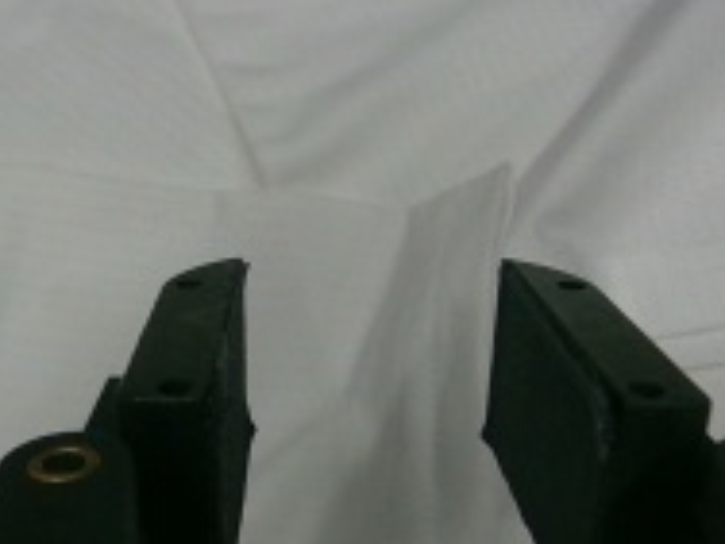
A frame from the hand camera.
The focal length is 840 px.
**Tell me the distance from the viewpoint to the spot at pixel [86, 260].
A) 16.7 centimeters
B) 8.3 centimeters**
A

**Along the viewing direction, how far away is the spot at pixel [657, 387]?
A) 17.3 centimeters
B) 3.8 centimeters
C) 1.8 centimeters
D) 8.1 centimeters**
D

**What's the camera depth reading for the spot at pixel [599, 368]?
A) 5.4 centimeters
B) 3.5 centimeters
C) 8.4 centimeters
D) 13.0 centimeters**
C

